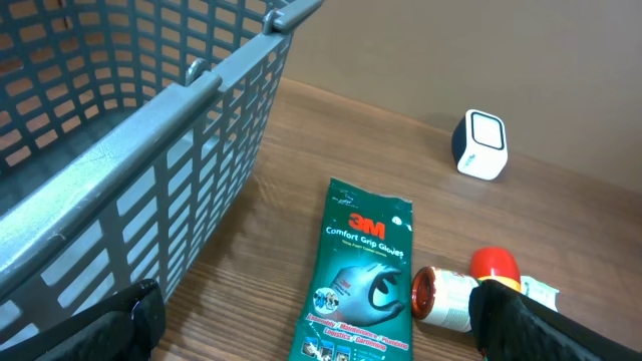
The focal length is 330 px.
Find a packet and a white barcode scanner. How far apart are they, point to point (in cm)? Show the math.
Packet: pixel (355, 322), depth ≈ 35.8 cm
White barcode scanner: pixel (479, 149), depth ≈ 62.0 cm
Offset in the image plane ≈ 34.1 cm
Depth offset = 62.0 - 35.8 = 26.2 cm
Distance = √(offset in the image plane² + depth offset²) = √(34.1² + 26.2²) = 43.0 cm
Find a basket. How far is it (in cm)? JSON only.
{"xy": [138, 78], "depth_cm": 46.4}
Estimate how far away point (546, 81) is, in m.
0.66
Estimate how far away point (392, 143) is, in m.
0.66
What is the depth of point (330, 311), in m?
0.36
